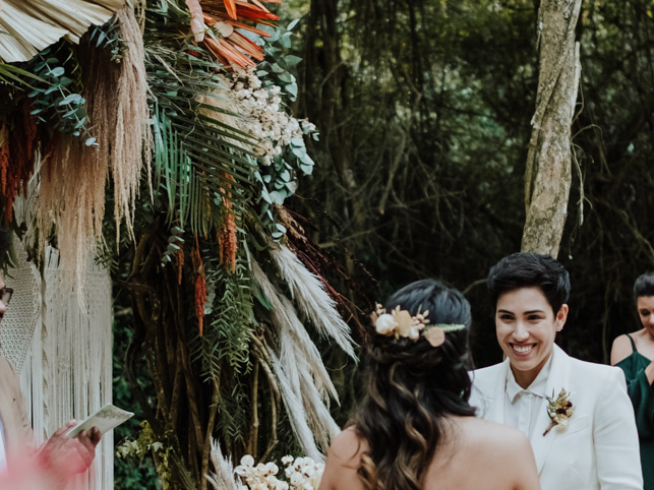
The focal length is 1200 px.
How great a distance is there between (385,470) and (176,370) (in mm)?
2109

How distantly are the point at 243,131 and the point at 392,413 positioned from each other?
1.64 meters

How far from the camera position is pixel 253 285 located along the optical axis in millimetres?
4624

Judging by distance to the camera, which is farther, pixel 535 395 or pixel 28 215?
pixel 28 215

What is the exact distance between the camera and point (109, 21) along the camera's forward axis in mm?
3783

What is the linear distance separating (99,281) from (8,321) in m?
0.42

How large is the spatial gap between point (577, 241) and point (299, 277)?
633cm

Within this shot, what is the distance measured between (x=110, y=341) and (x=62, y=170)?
1.05 m

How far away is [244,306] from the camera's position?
4535mm

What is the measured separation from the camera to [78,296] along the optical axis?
12.8 feet

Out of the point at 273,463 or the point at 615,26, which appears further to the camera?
the point at 615,26

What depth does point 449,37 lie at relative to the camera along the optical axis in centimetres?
1070

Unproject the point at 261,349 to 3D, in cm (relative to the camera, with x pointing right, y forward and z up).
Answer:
(-26, 473, -41)

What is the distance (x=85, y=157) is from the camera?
384cm

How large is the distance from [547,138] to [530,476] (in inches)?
86.5

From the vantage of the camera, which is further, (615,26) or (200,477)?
(615,26)

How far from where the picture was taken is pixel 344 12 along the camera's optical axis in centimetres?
994

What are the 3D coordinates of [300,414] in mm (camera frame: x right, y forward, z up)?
(-107, 4818, -685)

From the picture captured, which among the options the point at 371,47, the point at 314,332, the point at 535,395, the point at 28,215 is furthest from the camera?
the point at 371,47

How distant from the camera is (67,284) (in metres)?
4.13

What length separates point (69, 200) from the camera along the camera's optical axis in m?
3.88

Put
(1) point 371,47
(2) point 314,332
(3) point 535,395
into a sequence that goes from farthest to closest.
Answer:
(1) point 371,47
(2) point 314,332
(3) point 535,395

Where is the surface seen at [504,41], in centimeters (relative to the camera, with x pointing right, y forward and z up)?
(161, 1087, 184)
